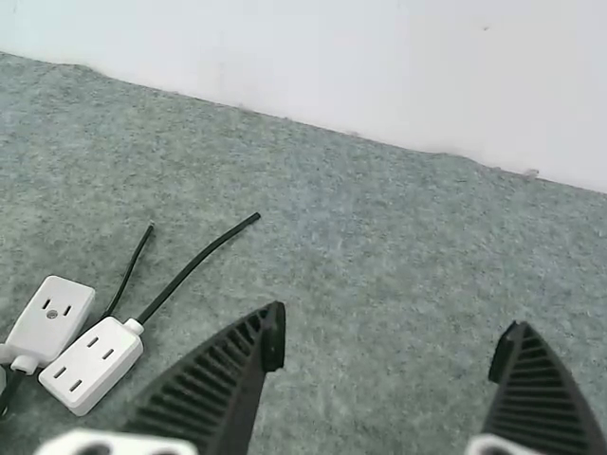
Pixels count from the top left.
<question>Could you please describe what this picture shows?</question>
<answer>Two black, ridged gripper fingers reach over a grey, carpet-like surface beside a white wall, with white sockets and black cords lying at the left.</answer>
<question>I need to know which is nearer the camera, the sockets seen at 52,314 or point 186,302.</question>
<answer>It looks like the sockets seen at 52,314 is nearer.</answer>
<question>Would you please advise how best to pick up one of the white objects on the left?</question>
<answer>Grip its casing, not the cord.</answer>
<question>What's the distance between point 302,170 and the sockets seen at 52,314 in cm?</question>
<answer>24.1 centimeters or so.</answer>
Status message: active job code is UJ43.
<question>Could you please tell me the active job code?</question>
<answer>The active job code is UJ43.</answer>
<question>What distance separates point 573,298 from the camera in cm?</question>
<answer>35.3 centimeters.</answer>
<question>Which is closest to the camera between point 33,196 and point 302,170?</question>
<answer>That would be point 33,196.</answer>
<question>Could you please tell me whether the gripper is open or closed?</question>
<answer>It is open.</answer>
